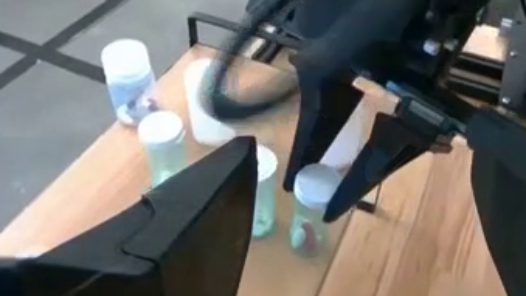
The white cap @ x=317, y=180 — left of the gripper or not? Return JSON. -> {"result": true}
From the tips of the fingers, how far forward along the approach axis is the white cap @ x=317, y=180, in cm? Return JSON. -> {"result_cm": 15.5}
